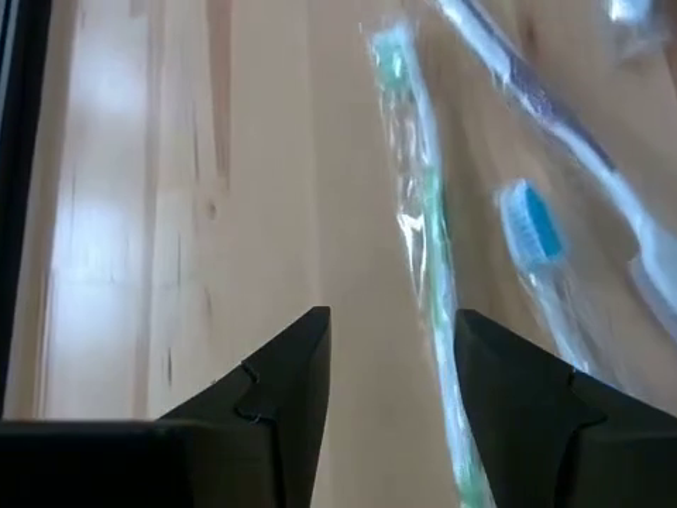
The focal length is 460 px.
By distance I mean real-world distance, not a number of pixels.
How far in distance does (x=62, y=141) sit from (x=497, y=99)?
24.7 centimetres

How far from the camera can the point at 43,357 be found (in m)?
0.239

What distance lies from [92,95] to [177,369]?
0.178 meters

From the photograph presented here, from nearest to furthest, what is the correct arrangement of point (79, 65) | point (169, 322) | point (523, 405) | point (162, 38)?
point (523, 405), point (169, 322), point (162, 38), point (79, 65)

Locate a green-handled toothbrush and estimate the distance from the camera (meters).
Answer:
[421,240], 0.173 meters

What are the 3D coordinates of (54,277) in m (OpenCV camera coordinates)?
(-0.153, 0.013, 0.250)

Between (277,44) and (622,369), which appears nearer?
(622,369)

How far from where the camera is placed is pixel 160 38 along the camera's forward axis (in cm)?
26.4

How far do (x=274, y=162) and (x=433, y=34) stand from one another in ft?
0.292

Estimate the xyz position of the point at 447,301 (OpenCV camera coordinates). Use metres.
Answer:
(0.039, 0.017, 0.163)

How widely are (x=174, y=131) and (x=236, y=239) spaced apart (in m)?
0.076

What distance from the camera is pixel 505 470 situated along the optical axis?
3.03 inches

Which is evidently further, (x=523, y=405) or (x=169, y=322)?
(x=169, y=322)

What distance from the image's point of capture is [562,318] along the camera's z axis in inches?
5.83

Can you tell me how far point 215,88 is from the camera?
237 mm

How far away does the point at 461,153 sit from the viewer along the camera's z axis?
0.578 feet

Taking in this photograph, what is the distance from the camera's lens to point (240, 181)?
0.216 metres

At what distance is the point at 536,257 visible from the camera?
0.148 metres
